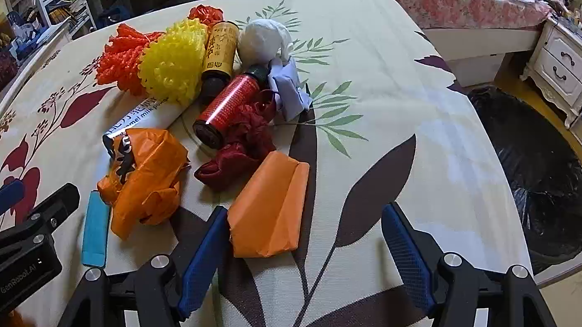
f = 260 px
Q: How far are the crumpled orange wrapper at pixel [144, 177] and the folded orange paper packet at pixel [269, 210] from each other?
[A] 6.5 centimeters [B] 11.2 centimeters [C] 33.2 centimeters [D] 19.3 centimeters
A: [A] 6.5 centimeters
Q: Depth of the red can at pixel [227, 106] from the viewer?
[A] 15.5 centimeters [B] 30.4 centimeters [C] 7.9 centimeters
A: [A] 15.5 centimeters
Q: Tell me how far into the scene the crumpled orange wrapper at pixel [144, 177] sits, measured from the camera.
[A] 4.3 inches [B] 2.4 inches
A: [A] 4.3 inches
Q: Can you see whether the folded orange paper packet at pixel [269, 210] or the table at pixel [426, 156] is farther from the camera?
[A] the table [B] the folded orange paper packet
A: [A] the table
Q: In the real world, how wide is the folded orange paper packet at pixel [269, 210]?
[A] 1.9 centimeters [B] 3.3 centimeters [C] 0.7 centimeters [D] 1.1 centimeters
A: [B] 3.3 centimeters
